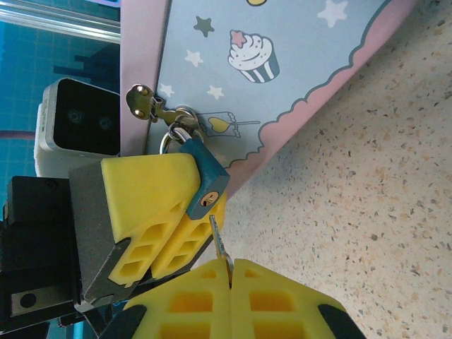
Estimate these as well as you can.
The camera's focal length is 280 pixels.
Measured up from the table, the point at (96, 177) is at 5.2 inches.
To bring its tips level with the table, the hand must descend 3.4 inches.
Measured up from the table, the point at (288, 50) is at 2.9 inches.
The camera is 4.8 inches above the table.
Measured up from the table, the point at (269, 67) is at 3.0 inches.
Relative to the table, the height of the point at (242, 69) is 3.3 inches.
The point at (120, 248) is 4.8 inches above the table.
